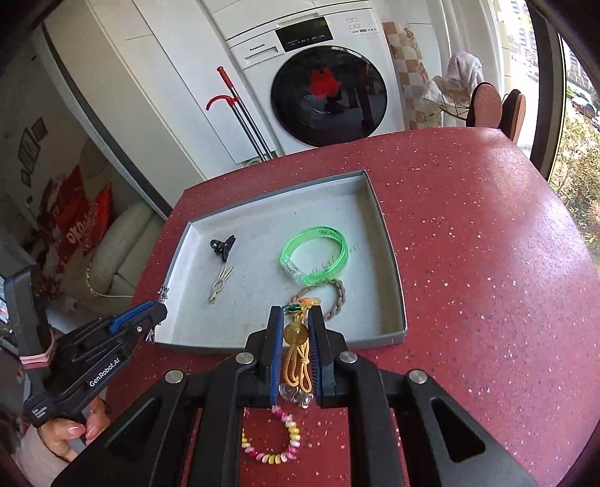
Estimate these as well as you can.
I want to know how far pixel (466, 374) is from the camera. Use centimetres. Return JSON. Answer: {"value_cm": 13.6}
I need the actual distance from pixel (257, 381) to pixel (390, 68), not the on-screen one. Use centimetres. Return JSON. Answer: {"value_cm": 108.4}
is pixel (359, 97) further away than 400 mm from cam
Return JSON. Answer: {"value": true}
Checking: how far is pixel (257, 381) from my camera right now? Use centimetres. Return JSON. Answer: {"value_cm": 6.8}
